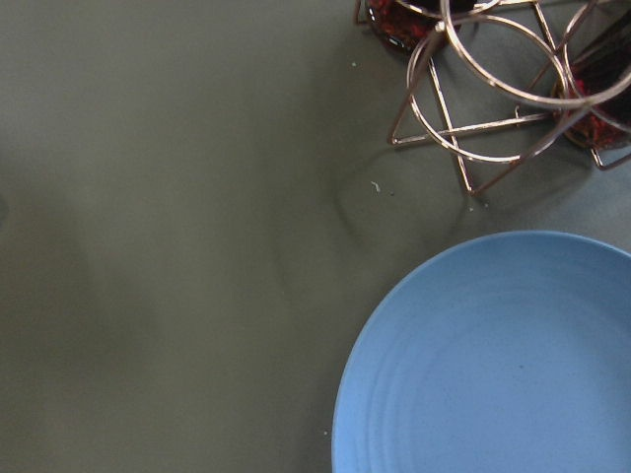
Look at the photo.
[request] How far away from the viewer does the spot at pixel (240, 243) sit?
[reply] roughly 276 millimeters
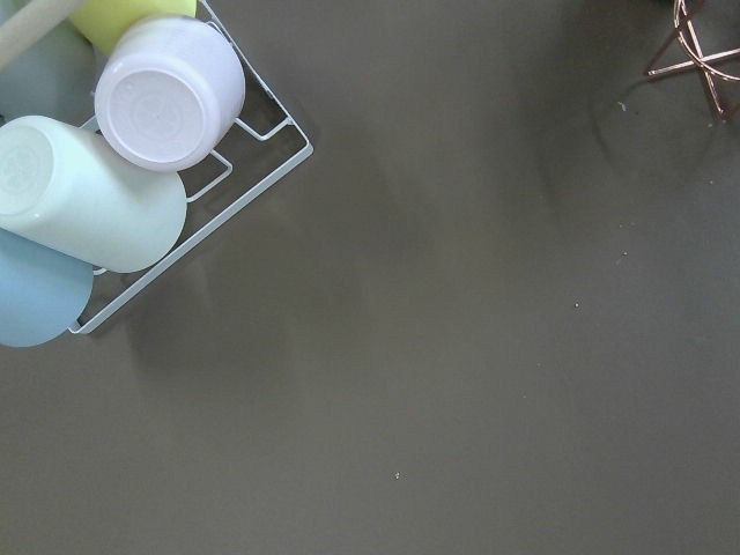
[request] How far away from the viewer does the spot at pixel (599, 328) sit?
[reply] roughly 371 millimeters
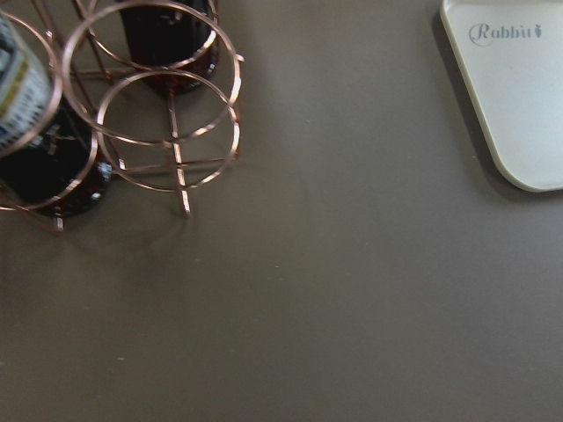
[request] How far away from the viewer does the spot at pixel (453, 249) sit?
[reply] roughly 339 millimeters
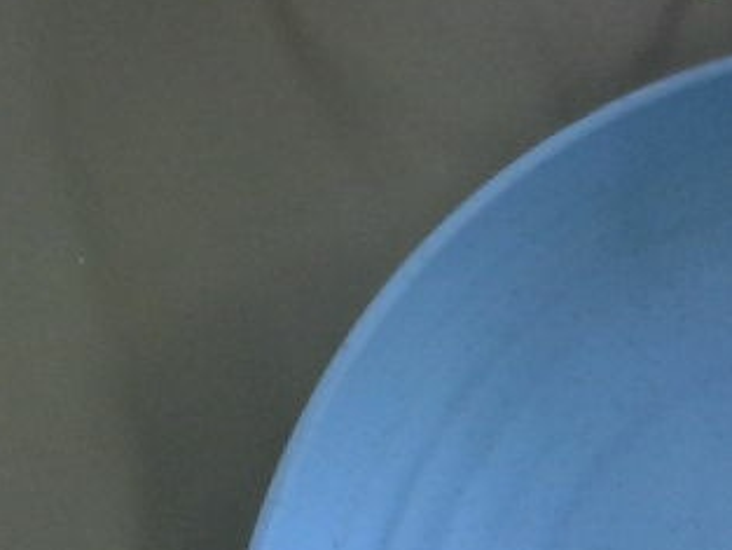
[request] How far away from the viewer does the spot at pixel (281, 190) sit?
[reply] roughly 199 millimeters
